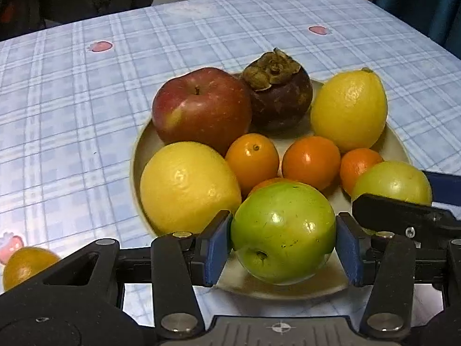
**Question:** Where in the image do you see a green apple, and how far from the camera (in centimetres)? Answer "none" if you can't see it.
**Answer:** 283,232, 12 centimetres

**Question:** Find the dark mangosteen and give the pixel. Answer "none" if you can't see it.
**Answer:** 281,94

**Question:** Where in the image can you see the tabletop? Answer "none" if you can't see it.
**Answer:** 31,81

